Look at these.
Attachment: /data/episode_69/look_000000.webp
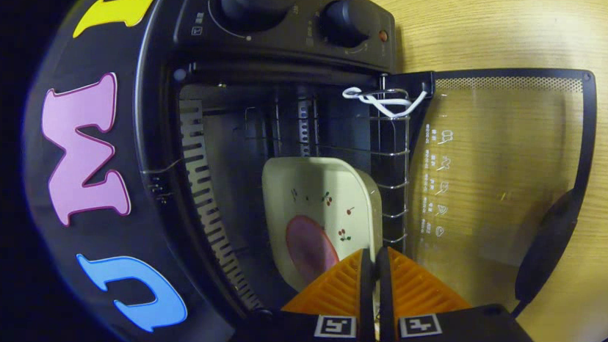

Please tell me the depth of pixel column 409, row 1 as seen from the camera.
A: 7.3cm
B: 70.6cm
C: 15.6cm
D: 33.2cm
C

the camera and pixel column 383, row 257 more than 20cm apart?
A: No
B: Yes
A

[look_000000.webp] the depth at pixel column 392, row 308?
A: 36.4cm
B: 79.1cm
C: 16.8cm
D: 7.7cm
D

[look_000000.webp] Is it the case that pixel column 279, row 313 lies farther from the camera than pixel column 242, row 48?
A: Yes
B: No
B

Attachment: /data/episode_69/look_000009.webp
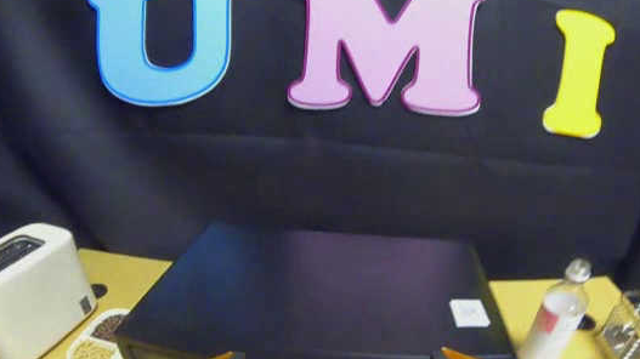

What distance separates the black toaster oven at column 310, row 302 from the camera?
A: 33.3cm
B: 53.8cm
A

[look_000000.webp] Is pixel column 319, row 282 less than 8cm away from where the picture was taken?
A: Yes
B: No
B

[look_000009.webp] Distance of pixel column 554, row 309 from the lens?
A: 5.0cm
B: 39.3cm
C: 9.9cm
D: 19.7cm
B

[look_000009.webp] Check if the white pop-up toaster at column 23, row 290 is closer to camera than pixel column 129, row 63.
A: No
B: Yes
B

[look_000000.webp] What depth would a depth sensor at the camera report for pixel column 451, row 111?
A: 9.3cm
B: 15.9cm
B

